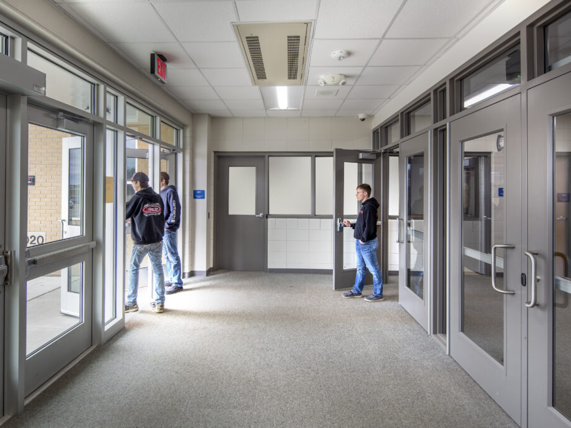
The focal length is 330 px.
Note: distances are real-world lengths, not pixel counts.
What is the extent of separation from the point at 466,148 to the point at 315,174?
11.0 feet

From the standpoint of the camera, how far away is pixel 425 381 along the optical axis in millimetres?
2398

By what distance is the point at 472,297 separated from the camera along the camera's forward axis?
2.53 meters

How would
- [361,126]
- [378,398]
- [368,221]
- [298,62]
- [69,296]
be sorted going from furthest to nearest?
[361,126], [368,221], [298,62], [69,296], [378,398]

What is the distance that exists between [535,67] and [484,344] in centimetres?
181

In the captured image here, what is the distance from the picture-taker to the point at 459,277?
8.66 ft

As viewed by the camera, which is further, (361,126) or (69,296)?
(361,126)

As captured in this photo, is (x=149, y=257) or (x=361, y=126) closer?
(x=149, y=257)

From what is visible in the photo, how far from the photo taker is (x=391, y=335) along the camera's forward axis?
3192 millimetres

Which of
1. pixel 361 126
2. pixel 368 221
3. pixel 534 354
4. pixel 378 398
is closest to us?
pixel 534 354

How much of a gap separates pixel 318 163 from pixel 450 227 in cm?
327

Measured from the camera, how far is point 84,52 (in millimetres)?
2539

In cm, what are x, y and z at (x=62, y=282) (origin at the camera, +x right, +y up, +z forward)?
(-173, -54, 252)

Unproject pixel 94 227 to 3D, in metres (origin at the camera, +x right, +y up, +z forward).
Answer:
(-1.66, -0.12, 2.81)

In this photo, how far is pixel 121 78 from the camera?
3.08m

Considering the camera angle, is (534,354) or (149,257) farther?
(149,257)

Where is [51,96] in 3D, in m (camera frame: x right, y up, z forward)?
(-1.64, 0.83, 2.27)

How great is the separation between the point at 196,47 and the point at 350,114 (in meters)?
3.12

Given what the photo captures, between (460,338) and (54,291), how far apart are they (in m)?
3.16

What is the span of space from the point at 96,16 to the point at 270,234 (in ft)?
13.1

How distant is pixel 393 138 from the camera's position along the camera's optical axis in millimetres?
4743

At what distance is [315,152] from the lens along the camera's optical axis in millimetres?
5696

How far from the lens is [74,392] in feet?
7.17
